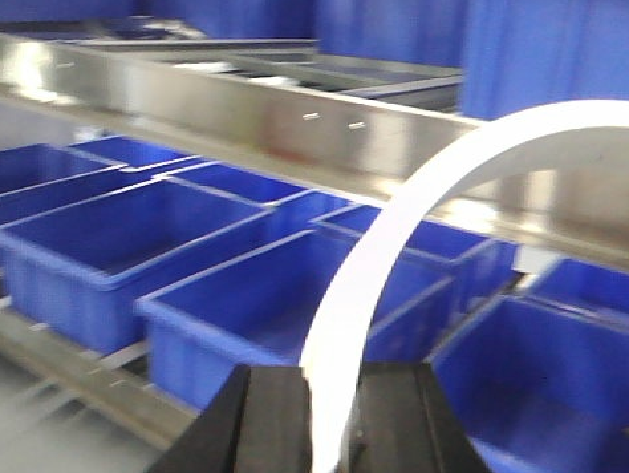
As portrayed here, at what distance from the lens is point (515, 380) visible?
1163 millimetres

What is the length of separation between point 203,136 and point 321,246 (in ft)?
1.86

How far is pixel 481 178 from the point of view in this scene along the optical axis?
0.16 metres

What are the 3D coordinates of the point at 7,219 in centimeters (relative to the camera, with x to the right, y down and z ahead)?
(-67.2, -3.7, 145.4)

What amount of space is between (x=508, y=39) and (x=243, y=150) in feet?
1.04

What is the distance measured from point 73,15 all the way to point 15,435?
93.5 cm

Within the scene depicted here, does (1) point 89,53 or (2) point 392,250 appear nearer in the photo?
(2) point 392,250

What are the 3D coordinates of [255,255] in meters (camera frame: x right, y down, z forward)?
(-0.108, 0.034, 1.208)

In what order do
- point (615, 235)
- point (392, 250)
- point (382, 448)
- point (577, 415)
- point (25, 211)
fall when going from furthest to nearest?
point (25, 211), point (577, 415), point (615, 235), point (392, 250), point (382, 448)

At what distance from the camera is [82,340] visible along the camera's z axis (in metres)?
1.18

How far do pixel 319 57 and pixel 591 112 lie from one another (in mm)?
984

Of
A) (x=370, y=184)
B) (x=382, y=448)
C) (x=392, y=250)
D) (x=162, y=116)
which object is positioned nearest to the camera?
(x=382, y=448)

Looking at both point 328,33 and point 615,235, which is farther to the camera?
point 328,33

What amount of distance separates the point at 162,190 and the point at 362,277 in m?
1.51

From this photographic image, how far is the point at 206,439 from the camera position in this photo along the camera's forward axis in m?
0.09

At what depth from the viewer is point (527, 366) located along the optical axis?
1142 millimetres

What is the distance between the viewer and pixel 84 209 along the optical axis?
1407 mm

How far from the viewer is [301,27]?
1269mm

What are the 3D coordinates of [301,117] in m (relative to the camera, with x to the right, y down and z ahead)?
(-0.013, -0.123, 0.676)

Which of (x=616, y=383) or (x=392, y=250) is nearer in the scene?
(x=392, y=250)

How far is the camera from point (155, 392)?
1093 millimetres

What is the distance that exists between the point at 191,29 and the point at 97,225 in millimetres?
492

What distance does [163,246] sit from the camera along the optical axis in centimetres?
157.8
